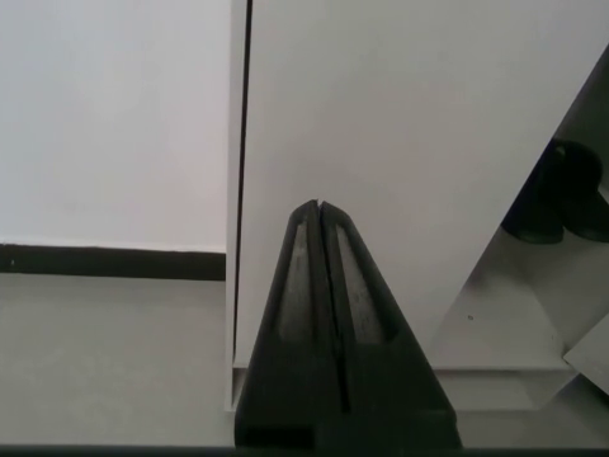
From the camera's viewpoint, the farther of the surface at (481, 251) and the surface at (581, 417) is the surface at (581, 417).
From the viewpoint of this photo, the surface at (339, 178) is 32.1 cm away.
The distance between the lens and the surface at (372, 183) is 33.0 cm.
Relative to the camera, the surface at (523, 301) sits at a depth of 67.1 cm.
